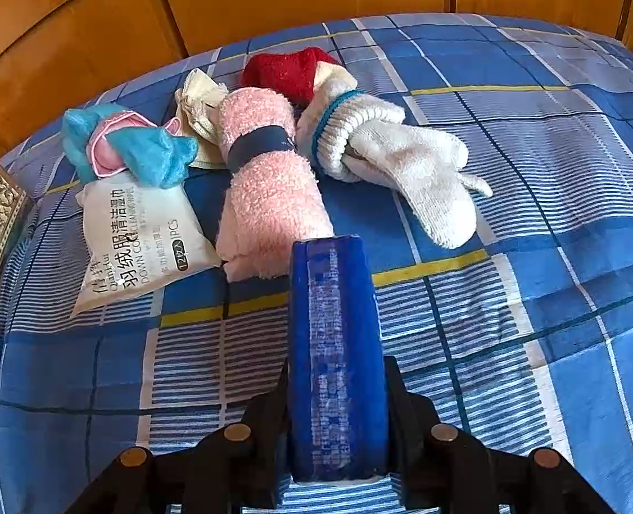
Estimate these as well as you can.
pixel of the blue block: <333, 332>
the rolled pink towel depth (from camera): 15 centimeters
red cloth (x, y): <285, 73>
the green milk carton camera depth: no green milk carton in view
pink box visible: false
